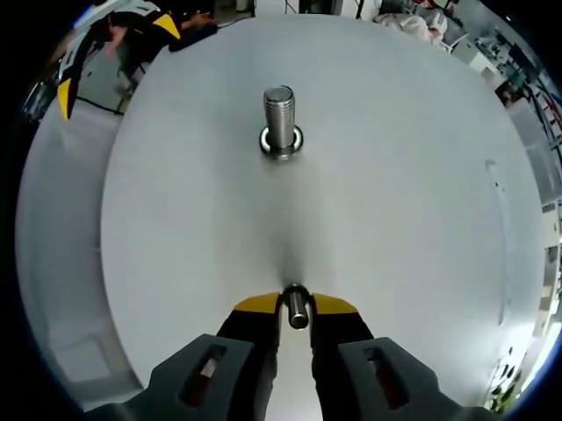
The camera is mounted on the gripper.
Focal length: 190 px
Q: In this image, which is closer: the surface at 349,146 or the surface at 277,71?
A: the surface at 349,146
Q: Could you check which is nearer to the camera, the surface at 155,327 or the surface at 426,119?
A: the surface at 155,327
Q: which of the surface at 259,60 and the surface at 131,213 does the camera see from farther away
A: the surface at 259,60
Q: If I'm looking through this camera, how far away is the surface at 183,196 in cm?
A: 15.1cm
